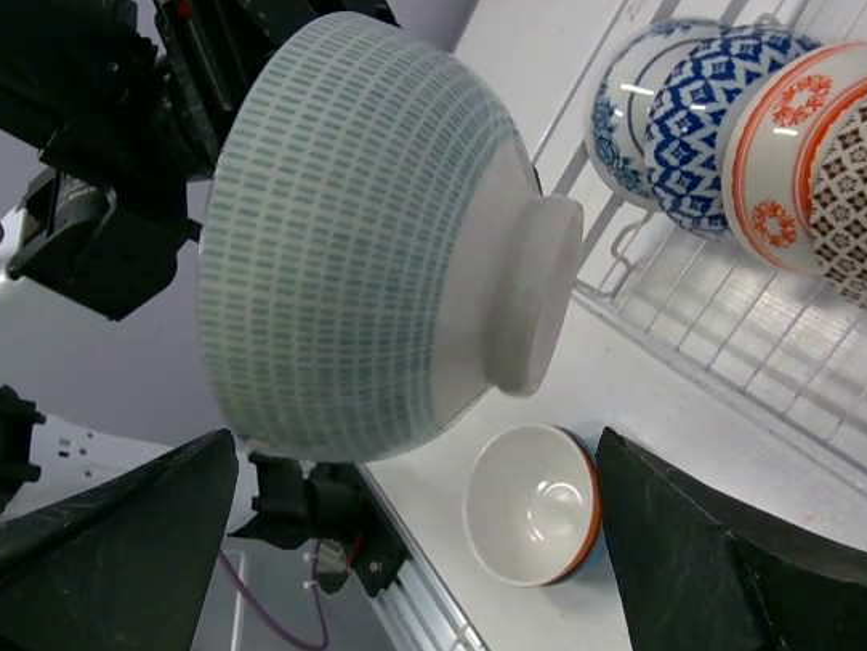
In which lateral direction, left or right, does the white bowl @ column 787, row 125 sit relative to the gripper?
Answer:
Right
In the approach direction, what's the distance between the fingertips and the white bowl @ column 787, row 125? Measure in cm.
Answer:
Roughly 18.9 cm
